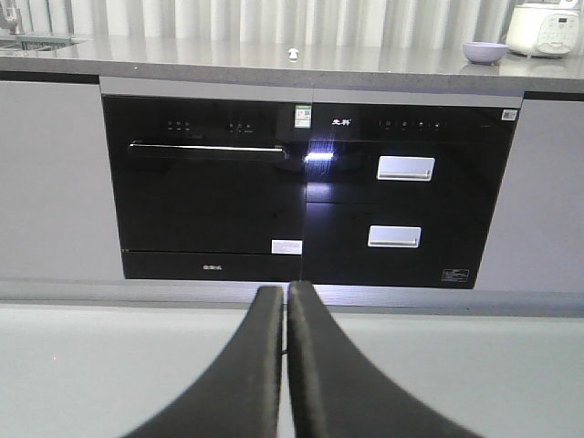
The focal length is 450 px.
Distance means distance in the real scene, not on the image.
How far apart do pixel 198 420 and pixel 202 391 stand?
0.035 ft

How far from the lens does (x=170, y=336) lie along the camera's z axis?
1439 millimetres

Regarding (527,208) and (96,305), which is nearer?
(527,208)

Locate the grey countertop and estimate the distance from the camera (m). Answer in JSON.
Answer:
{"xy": [183, 72], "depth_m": 1.231}

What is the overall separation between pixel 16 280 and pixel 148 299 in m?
0.43

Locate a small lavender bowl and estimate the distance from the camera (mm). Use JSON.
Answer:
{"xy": [484, 51], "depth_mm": 1377}

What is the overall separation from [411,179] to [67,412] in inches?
44.28

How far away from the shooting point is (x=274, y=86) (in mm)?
1250

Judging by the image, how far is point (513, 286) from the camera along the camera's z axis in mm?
1550

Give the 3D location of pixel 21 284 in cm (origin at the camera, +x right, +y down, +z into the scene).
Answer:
(-85.8, 27.3, 153.3)

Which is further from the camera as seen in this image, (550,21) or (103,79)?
(550,21)

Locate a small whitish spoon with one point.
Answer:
[292,54]

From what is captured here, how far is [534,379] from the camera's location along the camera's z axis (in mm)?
1333

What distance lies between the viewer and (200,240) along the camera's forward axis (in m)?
1.46

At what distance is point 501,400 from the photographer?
1.26 m

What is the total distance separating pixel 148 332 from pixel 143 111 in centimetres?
68.7

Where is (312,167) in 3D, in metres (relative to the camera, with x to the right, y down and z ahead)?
(0.095, -0.102, 1.357)

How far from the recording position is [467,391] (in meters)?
1.28

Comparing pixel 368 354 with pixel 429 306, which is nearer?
pixel 368 354

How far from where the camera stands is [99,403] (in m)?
1.20
